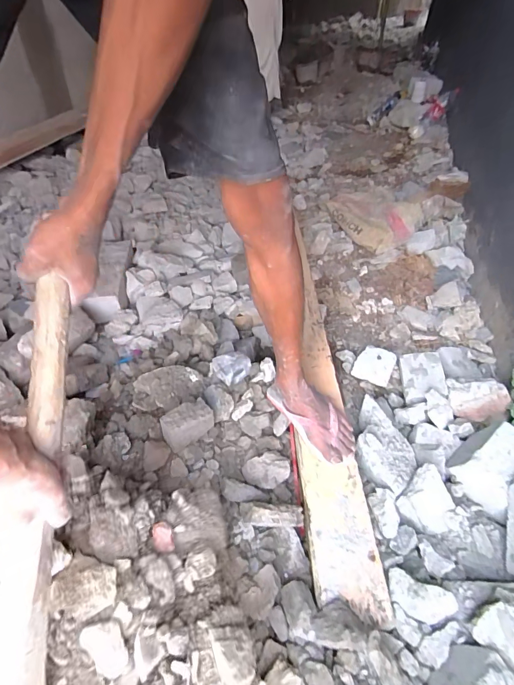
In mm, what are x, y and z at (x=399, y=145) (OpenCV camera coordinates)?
(744, -1034, 1961)

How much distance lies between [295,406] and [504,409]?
0.543 m

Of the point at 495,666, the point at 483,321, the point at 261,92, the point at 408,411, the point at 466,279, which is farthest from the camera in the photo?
the point at 466,279

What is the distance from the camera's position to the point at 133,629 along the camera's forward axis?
1.481ft

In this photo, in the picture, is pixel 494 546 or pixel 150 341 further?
pixel 150 341

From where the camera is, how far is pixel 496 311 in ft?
3.678

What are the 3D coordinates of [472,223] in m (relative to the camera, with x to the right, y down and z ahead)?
(0.803, -0.443, 1.392)

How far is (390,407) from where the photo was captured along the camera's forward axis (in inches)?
37.35

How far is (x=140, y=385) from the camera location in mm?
864

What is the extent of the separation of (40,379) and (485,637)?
2.255 ft

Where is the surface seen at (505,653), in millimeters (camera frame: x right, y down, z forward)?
(345, 432, 520)

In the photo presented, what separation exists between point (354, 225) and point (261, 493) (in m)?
1.070

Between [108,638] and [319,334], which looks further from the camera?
[319,334]

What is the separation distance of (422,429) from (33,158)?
2.016 meters

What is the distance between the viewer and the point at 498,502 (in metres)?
0.717

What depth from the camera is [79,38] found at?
1963 mm

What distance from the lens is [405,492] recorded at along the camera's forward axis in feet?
2.400

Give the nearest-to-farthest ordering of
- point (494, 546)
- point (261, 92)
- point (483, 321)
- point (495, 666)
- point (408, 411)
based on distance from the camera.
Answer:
point (261, 92)
point (495, 666)
point (494, 546)
point (408, 411)
point (483, 321)

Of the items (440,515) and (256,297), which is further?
(440,515)

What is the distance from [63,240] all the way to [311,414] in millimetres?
554

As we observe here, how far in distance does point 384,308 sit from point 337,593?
84.6 cm

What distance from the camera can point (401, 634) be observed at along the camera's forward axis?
1.928 feet

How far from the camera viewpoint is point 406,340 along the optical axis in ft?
3.669
